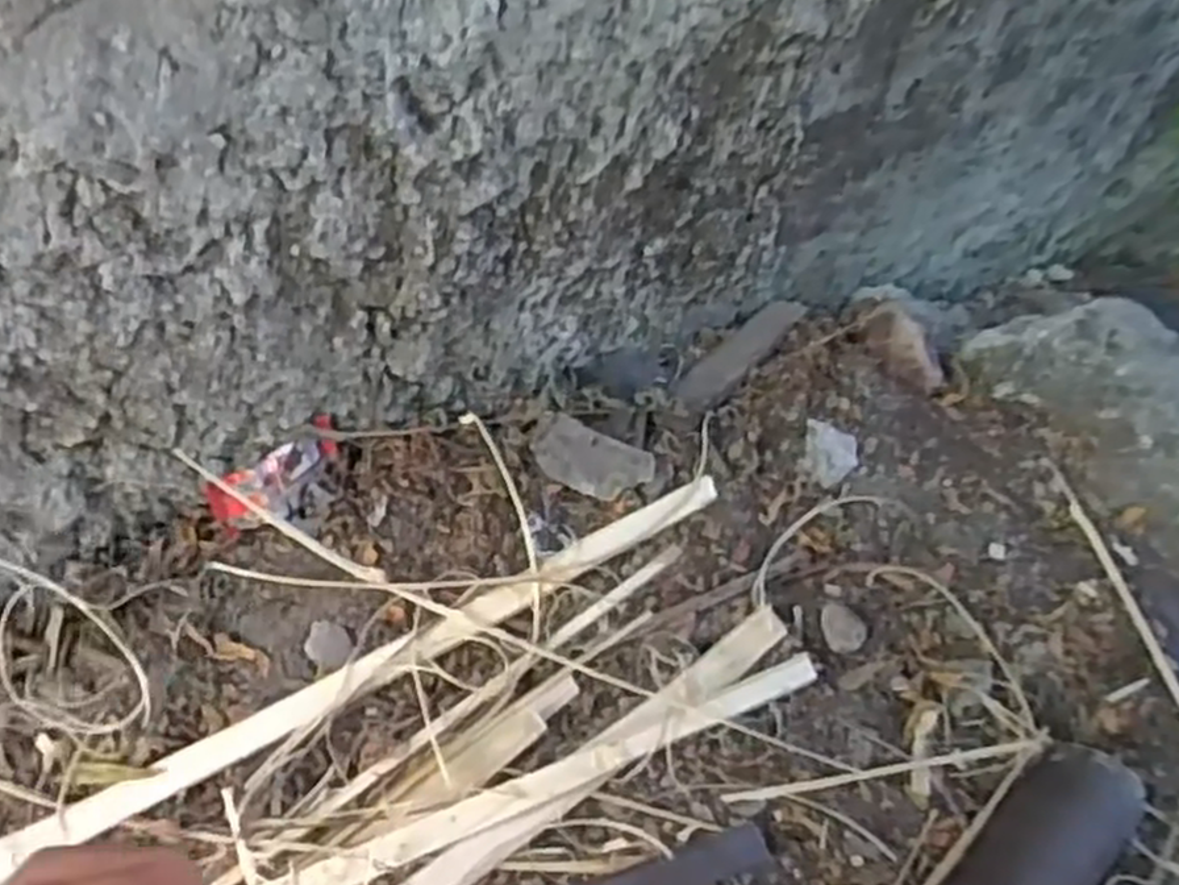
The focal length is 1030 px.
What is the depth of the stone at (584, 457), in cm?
94.6
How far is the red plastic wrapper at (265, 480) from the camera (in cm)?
87.1
